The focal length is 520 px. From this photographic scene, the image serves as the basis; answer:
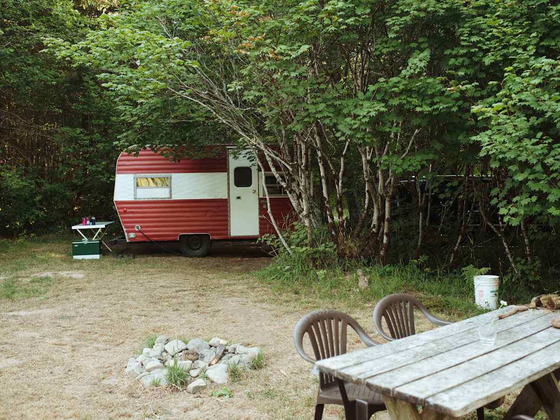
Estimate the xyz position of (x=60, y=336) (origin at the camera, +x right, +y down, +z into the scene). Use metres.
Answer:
(-2.23, 1.29, 5.26)

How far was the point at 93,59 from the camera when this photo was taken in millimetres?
7517

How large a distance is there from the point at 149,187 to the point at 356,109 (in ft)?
19.0

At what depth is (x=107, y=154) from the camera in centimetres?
1362

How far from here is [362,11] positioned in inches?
233

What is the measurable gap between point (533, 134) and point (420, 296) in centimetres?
246

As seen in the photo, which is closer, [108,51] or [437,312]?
[437,312]

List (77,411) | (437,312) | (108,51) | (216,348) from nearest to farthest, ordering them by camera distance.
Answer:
(77,411)
(216,348)
(437,312)
(108,51)

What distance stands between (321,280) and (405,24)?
3.57m

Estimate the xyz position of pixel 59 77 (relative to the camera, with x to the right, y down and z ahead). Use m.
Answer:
(-5.53, -3.30, 12.93)

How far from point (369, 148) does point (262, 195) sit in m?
3.66

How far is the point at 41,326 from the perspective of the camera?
5.62 m

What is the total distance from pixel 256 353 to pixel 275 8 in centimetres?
447

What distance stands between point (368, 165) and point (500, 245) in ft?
8.50

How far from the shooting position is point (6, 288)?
24.4 feet

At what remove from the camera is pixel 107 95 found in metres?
13.0

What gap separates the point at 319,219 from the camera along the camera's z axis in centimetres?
879

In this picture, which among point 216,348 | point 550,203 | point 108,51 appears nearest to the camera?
point 216,348

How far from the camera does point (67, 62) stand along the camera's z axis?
42.4 feet

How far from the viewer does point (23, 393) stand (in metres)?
3.75

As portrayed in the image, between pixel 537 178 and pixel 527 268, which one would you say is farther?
pixel 527 268

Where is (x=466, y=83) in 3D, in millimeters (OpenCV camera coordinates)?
(2171, -1472, 6005)
